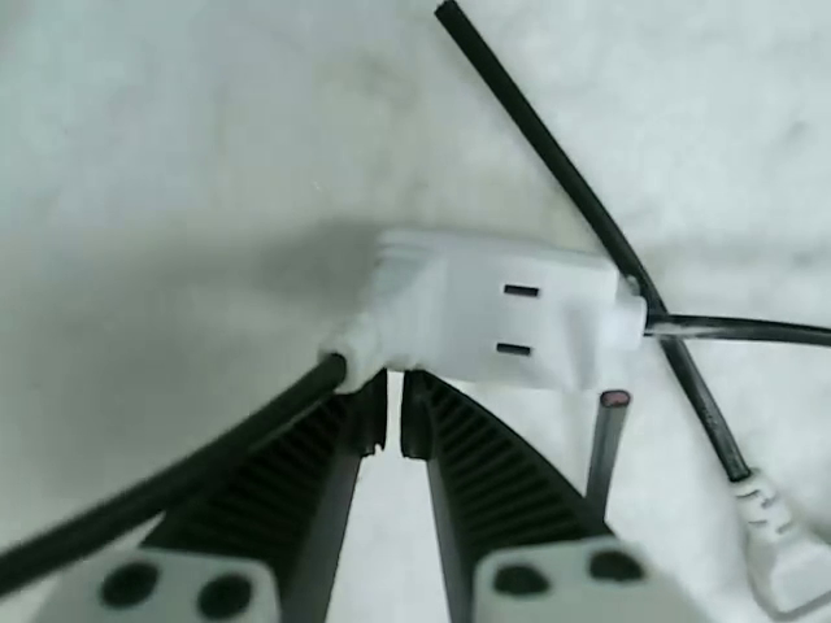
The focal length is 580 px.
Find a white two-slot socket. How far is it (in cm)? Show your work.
Location: (500, 316)
Opposite edges: (482, 235), (483, 382)
Size in pixels = sqrt((483 - 482)**2 + (382 - 235)**2) = 147 px
Real size ~ 3.3 cm
Distance from the camera = focal length * real size / size in pixels = 580 * 3.3 / 147 = 13.0 cm
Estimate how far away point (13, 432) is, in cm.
14.1
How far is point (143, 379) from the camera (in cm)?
13.9
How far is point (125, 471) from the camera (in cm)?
14.4
